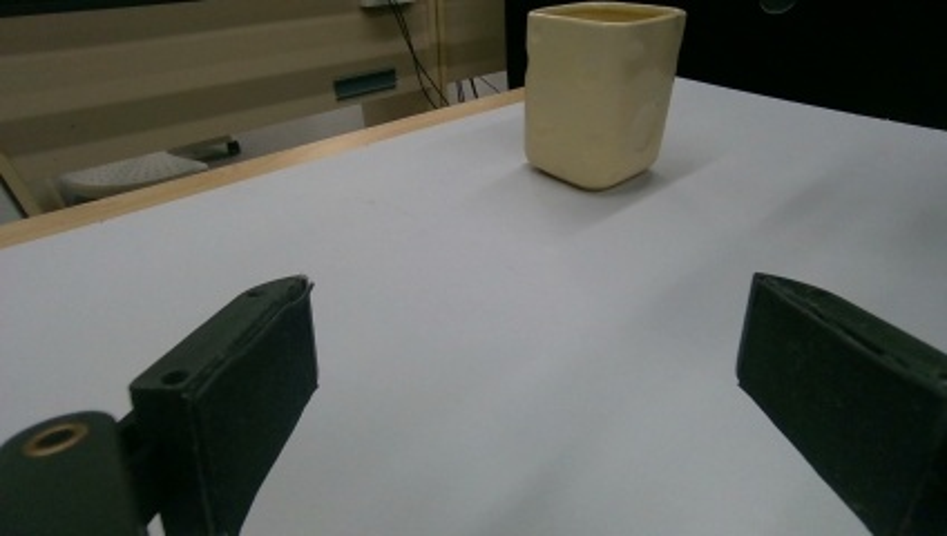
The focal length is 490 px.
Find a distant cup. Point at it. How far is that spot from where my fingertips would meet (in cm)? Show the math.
Where the fingertips would meet: at (515, 300), depth: about 11.4 cm
Distant cup: at (604, 90), depth: about 29.6 cm
Ahead = object depth - fingertip depth = 29.6 - 11.4 = 18.2 cm
Right of the fingertips: about 7.0 cm
Down from the fingertips: about -11.6 cm
Total distance = sqrt(ahead^2 + right^2 + down^2) = sqrt(18.2^2 + 7.0^2 + (-11.6)^2) = 22.7 cm
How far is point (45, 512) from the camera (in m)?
0.045
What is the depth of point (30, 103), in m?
1.045
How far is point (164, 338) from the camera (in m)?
0.229
